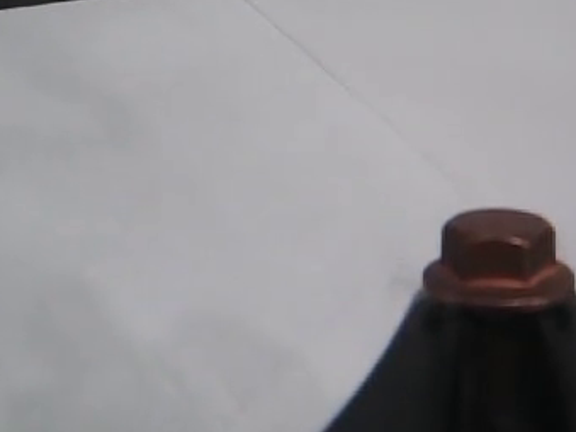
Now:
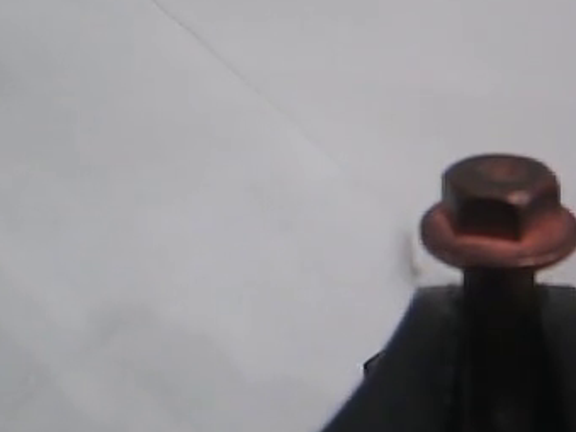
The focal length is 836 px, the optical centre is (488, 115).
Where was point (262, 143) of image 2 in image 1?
[370, 167]
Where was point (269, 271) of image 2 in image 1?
[385, 315]
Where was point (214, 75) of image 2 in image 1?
[321, 93]
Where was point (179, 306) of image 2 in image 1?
[301, 364]
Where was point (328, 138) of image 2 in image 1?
[434, 157]
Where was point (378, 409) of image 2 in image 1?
on the gripper
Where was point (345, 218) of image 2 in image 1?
hidden
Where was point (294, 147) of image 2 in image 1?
[401, 168]
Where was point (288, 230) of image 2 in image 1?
[400, 266]
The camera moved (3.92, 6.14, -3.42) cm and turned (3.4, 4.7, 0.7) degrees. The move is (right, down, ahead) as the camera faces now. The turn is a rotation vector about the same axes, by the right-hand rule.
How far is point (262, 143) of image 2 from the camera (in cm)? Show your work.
Same point in image 1: (370, 167)
Lens distortion: small
Without the rotation = (370, 167) rotated by (-3.4, -4.7, -0.7) degrees = (299, 220)
Parallax in y = 220 - 143 = 77 px
Pixels from centre = 220 - 115 = 105 px
Depth = (focal length · move down - pixels from centre · move ahead) / parallax = (836 · 6.14 - 105 · (-3.42)) / 77 = (5133.04 - (-359.1)) / 77 = 5492.14 / 77 = 71.3 cm
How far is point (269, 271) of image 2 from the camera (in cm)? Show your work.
Same point in image 1: (385, 315)
Lens distortion: small
Without the rotation = (385, 315) rotated by (-3.4, -4.7, -0.7) degrees = (315, 373)
Parallax in y = 373 - 271 = 102 px
Pixels from centre = 373 - 115 = 258 px
Depth = (focal length · move down - pixels from centre · move ahead) / parallax = (836 · 6.14 - 258 · (-3.42)) / 102 = (5133.04 - (-882.36)) / 102 = 6015.4 / 102 = 59.0 cm
